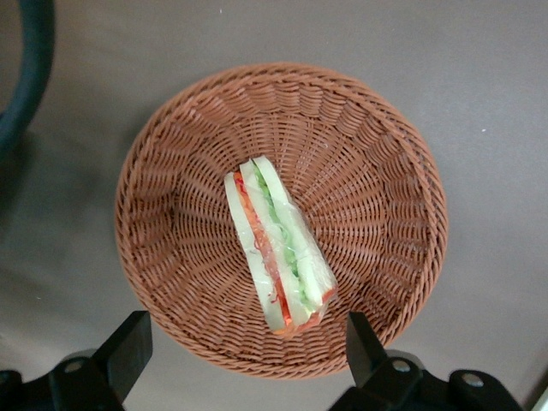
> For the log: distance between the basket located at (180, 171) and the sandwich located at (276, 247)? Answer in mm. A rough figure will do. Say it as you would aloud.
one hundred thirty-eight millimetres
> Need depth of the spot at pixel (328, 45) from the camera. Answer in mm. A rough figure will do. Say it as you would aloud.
three hundred millimetres
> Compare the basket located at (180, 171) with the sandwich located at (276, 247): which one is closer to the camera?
the sandwich
